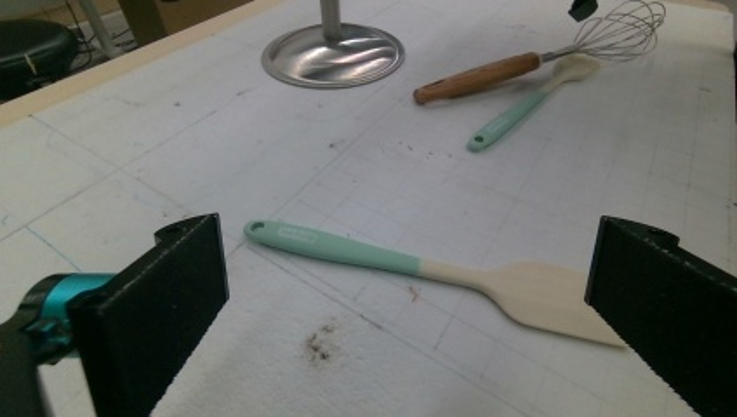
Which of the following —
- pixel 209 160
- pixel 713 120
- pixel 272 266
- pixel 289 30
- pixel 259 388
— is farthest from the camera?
pixel 289 30

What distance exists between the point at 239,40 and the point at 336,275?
0.335m

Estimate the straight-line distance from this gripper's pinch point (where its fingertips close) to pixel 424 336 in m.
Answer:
0.092

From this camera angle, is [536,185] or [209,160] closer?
[536,185]

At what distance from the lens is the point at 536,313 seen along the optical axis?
0.192 metres

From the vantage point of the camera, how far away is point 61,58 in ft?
3.015

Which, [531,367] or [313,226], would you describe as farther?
[313,226]

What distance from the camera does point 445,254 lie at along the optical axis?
219 mm

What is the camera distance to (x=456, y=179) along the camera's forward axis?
0.262 meters

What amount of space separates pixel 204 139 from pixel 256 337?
178 mm

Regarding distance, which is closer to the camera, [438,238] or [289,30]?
[438,238]

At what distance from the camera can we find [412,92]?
1.121 ft

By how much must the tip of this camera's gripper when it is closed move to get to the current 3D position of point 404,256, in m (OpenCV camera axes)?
(0.010, 0.020, 0.101)

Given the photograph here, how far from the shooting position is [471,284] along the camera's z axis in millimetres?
203

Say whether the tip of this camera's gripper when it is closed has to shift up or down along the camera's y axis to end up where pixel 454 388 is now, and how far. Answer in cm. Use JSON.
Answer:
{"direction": "down", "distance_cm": 7.3}

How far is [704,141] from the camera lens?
0.955ft

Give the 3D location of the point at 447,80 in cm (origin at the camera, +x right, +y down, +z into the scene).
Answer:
(6.8, -11.0, 32.5)

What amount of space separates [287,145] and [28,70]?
3.141 ft

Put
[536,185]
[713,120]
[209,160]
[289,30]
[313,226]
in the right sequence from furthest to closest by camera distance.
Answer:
[289,30]
[713,120]
[209,160]
[536,185]
[313,226]

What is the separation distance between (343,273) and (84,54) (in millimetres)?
2181

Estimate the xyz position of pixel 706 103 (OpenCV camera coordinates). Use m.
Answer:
(0.296, -0.092, 0.328)

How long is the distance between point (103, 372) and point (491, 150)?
273mm

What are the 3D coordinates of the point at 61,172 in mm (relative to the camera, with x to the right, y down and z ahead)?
(-221, -26, 269)

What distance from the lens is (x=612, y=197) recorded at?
250 millimetres

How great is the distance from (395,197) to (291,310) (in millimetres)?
100

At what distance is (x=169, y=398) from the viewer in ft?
0.541

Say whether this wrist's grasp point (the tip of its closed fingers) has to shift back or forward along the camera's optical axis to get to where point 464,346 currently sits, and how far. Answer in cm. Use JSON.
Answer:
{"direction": "forward", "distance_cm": 6.8}
